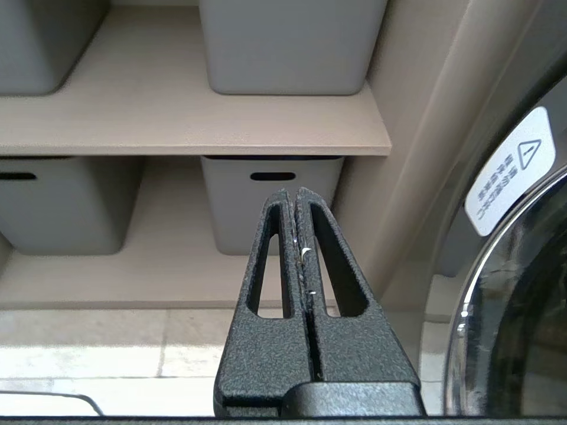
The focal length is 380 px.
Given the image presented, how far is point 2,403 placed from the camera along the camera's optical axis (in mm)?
430

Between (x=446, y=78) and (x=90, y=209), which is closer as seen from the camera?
(x=446, y=78)

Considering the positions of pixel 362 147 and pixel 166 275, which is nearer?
pixel 362 147

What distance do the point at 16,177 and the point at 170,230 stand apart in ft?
1.122

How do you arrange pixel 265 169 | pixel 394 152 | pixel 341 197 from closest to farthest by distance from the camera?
1. pixel 394 152
2. pixel 265 169
3. pixel 341 197

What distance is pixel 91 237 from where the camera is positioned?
2.526 feet

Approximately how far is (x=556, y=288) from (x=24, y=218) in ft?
2.665

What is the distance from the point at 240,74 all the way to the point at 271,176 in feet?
0.628

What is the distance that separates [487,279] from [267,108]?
0.364m

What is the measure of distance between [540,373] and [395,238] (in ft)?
0.893

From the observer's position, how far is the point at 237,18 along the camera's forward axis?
468 mm

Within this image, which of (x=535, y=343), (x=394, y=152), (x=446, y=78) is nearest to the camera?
(x=535, y=343)

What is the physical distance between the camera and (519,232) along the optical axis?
0.266m

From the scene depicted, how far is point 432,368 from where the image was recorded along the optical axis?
362mm

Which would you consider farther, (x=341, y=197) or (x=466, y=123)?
(x=341, y=197)

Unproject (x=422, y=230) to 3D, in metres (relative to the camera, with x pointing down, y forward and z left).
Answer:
(0.021, 0.440, -0.156)

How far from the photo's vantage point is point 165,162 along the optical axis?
101.7cm

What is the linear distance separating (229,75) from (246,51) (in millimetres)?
44

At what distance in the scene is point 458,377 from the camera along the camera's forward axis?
32.9 centimetres

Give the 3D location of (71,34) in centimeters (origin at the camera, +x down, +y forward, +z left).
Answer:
(-27.6, 56.7, 33.0)

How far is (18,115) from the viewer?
19.61 inches

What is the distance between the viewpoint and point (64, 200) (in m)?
0.670

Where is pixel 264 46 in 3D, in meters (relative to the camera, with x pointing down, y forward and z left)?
(-0.218, 0.501, 0.026)
